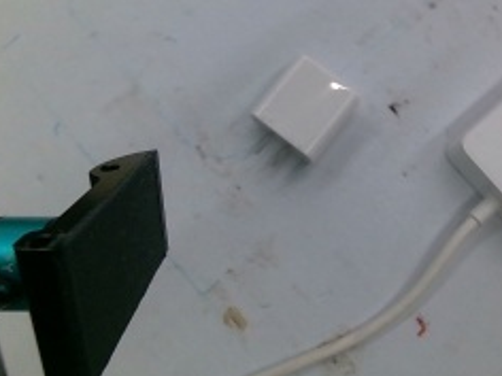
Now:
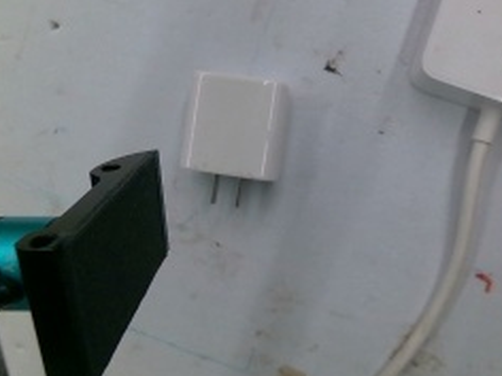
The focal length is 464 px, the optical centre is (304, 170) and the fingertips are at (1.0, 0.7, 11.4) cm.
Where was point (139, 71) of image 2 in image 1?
[256, 31]
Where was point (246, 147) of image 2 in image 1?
[307, 125]
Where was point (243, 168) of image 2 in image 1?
[296, 139]
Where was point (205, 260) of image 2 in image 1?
[221, 193]
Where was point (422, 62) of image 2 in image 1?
[463, 139]
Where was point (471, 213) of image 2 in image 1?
[439, 267]
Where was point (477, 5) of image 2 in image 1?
out of view
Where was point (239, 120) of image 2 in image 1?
[313, 103]
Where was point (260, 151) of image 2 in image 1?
[315, 135]
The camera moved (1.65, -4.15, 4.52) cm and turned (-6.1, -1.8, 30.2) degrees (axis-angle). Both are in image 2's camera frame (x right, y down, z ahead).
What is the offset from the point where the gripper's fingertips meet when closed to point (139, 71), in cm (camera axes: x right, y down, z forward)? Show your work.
In image 1: (256, 31)
Lens distortion: small
With the camera's turn undone = (256, 31) rotated by (6.1, 1.8, -30.2) degrees = (191, 20)
Shift in x = 191 − 139 = 52 px
Pixels from centre = 191 − 304 = -113 px
Depth = (focal length × move right − pixels from centre × move ahead) / shift = (464 × 1.65 − (-113) × 4.52) / 52 = (765.6 − (-510.76)) / 52 = 1276.36 / 52 = 24.5 cm
Right of the camera = (x − centre x) × depth / focal length = (139 − 304) × 24.5 / 464 = -8.7 cm
Down from the camera = (y − centre y) × depth / focal length = (71 − 170) × 24.5 / 464 = -5.2 cm
From the fingertips = (right, down, depth) − fingertips = (-8.7, -5.2, 24.5) − (1.0, 0.7, 11.4) = (-9.7, -5.9, 13.1) cm
Would closing now pinch that exact spot? no
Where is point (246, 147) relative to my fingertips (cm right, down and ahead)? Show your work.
In image 1: (307, 125)
Lens distortion: small
With the camera's turn undone = (307, 125) rotated by (6.1, 1.8, -30.2) degrees = (285, 78)
Shift in y = 78 − 147 = -69 px
Pixels from centre = 78 − 170 = -92 px
Depth = (focal length × move down − pixels from centre × move ahead) / shift = (464 × (-4.15) − (-92) × 4.52) / (-69) = (-1925.6 − (-415.84)) / (-69) = -1509.76 / (-69) = 21.9 cm
Right of the camera = (x − centre x) × depth / focal length = (246 − 304) × 21.9 / 464 = -2.7 cm
Down from the camera = (y − centre y) × depth / focal length = (147 − 170) × 21.9 / 464 = -1.1 cm
From the fingertips = (right, down, depth) − fingertips = (-2.7, -1.1, 21.9) − (1.0, 0.7, 11.4) = (-3.7, -1.8, 10.5) cm
Would closing now pinch that exact spot? no
